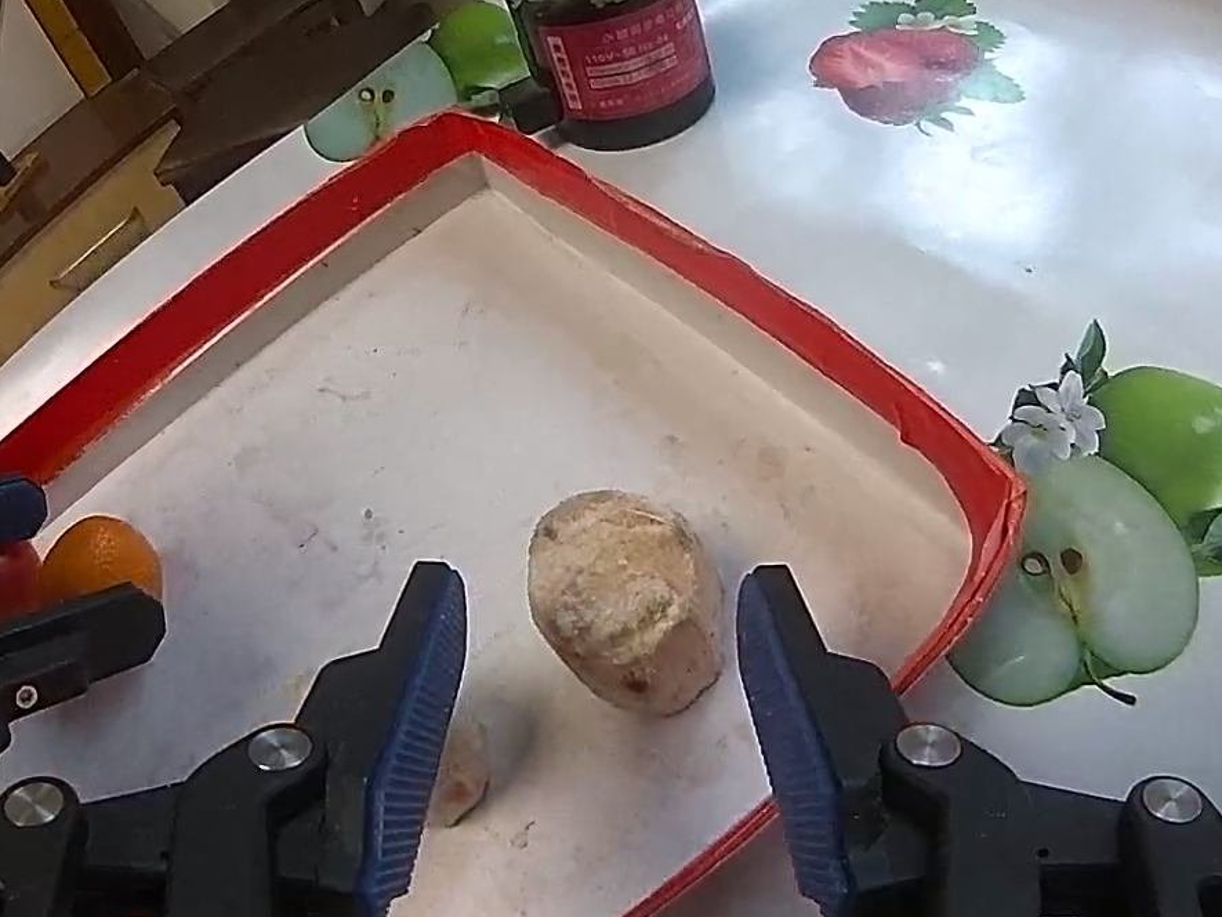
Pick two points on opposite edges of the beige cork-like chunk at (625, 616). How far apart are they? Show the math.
Physical size ≈ 3.9 cm
Edges: (625, 493), (625, 710)
Size in pixels = 710 − 493 = 217 px
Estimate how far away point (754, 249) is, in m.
0.225
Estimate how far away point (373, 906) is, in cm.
6.4
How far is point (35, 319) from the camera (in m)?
1.448
